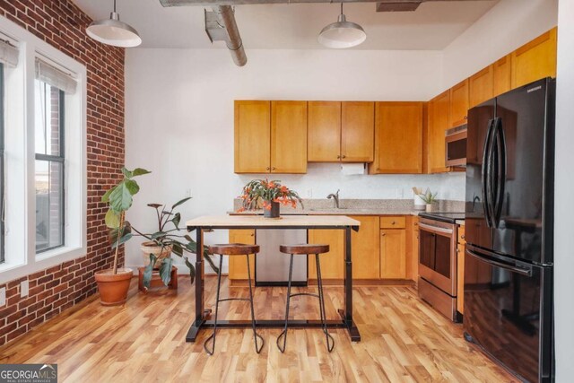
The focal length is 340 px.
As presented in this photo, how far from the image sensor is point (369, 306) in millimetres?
3480

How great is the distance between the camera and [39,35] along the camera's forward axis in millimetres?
2941

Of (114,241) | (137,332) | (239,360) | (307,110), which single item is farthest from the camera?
(307,110)

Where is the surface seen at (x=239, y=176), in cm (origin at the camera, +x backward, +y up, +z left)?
(-469, 21, 66)

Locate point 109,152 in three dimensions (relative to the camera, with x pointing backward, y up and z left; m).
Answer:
(-4.20, 0.49, 2.20)

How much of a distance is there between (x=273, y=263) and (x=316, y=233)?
0.63 metres

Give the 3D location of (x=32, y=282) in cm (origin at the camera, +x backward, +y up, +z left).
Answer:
(-288, -78, 216)

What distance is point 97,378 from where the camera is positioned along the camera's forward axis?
2154 mm

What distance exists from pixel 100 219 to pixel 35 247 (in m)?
0.96

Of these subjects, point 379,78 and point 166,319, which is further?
point 379,78

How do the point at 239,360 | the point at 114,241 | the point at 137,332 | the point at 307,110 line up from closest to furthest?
the point at 239,360, the point at 137,332, the point at 114,241, the point at 307,110

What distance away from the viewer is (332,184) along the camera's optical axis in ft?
15.5

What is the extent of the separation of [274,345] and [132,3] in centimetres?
359

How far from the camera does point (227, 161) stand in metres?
4.70

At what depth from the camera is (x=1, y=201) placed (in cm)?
273

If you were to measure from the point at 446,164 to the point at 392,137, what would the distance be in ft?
2.71

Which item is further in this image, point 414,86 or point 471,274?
point 414,86

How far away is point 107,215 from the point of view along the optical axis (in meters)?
3.40

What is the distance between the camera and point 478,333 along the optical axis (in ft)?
8.25

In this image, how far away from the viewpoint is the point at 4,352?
2.44 m

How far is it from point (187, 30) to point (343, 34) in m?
2.20

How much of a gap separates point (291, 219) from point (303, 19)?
235cm

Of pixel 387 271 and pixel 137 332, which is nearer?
pixel 137 332
